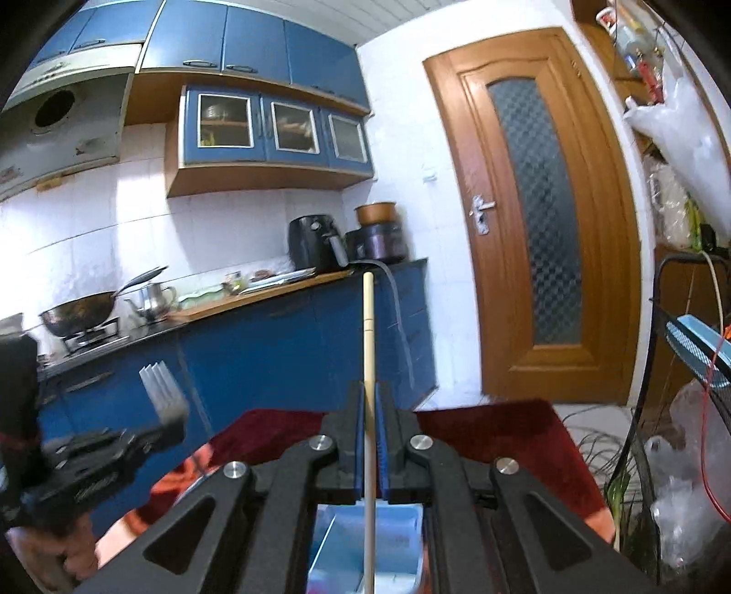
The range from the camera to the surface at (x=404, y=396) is 139.1 centimetres.
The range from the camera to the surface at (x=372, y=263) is 126.5 centimetres.
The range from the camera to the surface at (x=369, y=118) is 140.5 centimetres.
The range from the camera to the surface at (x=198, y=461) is 35.0 centimetres.
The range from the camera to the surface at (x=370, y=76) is 128.7 centimetres.
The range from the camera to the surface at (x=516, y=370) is 122.8 centimetres.
